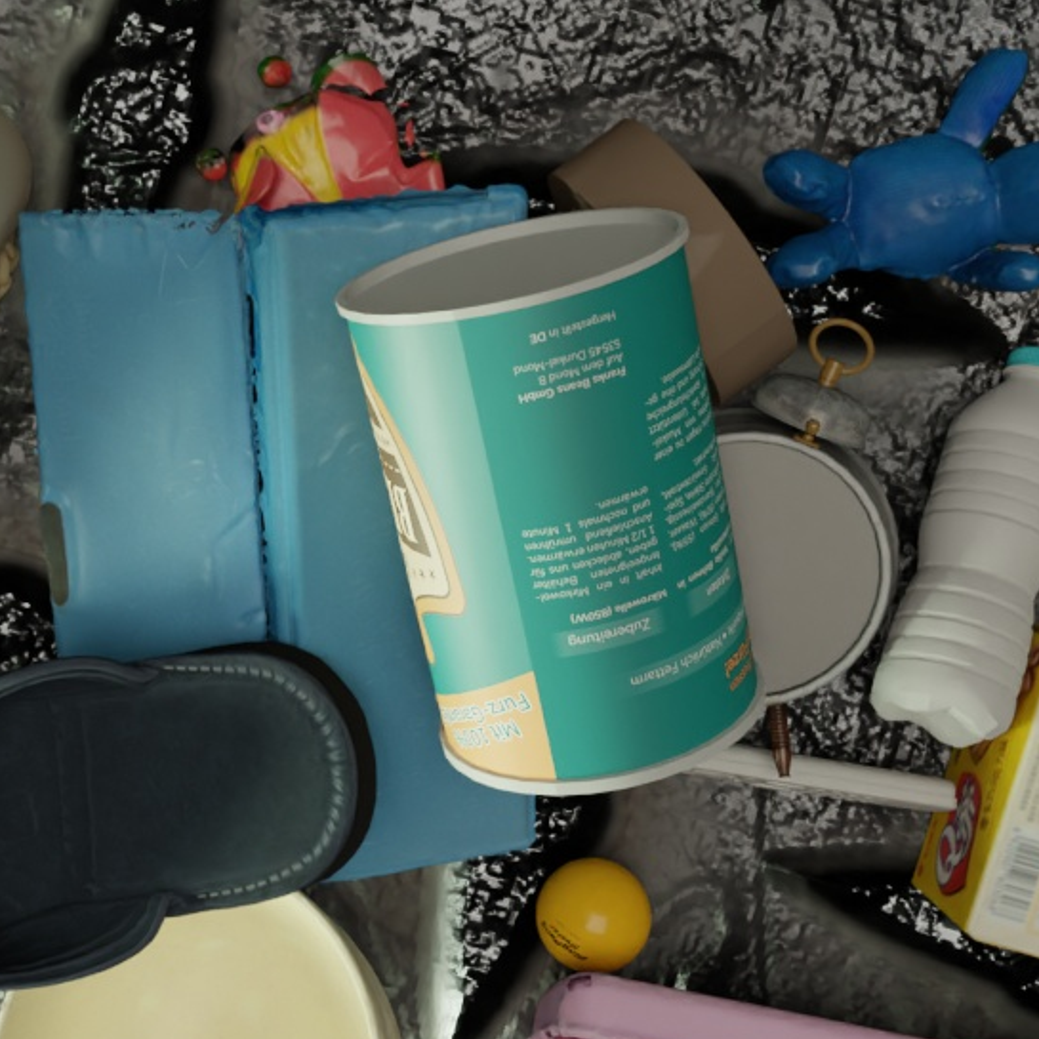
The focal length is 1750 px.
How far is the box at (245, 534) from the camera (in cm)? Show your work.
Opposite edges: (337, 203), (342, 881)
True size ~ 22.6 cm
Apparent size = sqrt((342 - 337)**2 + (881 - 203)**2) = 678 px
Depth = focal length * true size / apparent size = 1750 * 22.6 / 678 = 58.3 cm
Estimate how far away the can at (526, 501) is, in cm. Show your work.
Opposite edges: (511, 223), (637, 786)
True size ~ 16.9 cm
Apparent size = sqrt((637 - 511)**2 + (786 - 223)**2) = 577 px
Depth = focal length * true size / apparent size = 1750 * 16.9 / 577 = 51.3 cm
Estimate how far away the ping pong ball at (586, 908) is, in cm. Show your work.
Opposite edges: (534, 915), (651, 915)
True size ~ 4.1 cm
Apparent size = 651 - 534 = 117 px
Depth = focal length * true size / apparent size = 1750 * 4.1 / 117 = 61.3 cm
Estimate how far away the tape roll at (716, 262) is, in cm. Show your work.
Opposite edges: (588, 145), (776, 367)
True size ~ 9.5 cm
Apparent size = sqrt((776 - 588)**2 + (367 - 145)**2) = 291 px
Depth = focal length * true size / apparent size = 1750 * 9.5 / 291 = 57.1 cm
